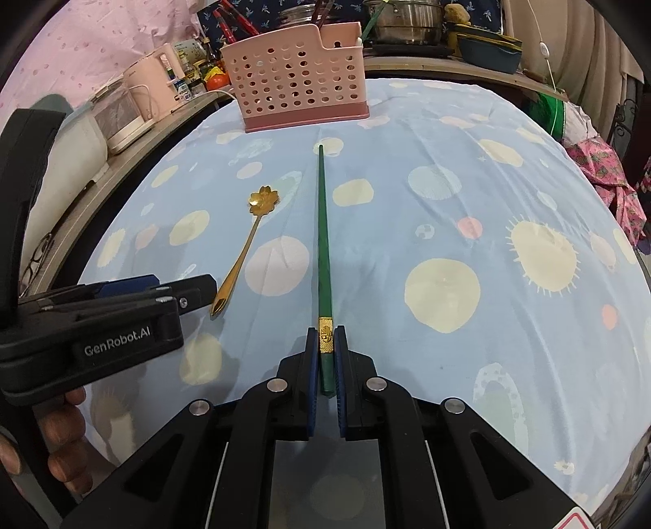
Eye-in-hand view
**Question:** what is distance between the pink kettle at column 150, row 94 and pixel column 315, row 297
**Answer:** Around 82.3 centimetres.

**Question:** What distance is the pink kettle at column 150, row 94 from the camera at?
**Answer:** The depth is 46.4 centimetres.

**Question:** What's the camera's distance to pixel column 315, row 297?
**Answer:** Somewhere near 14.8 centimetres.

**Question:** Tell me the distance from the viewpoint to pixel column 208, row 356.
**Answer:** Close to 13.7 centimetres.

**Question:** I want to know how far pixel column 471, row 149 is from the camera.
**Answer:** Approximately 21.0 centimetres.

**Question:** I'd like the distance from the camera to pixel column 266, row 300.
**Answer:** Maybe 15.3 centimetres.

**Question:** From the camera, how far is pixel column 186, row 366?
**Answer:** I'd say 13.5 centimetres.

